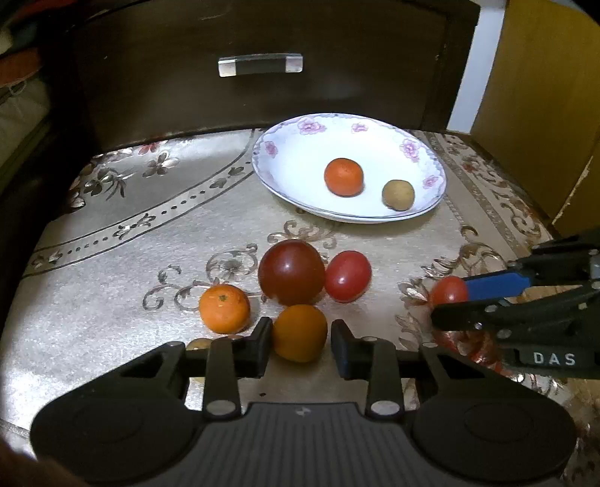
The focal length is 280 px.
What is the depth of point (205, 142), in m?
0.30
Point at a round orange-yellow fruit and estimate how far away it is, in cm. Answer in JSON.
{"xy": [299, 332], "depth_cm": 13.9}
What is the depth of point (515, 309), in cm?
10.4
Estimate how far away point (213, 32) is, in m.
0.21
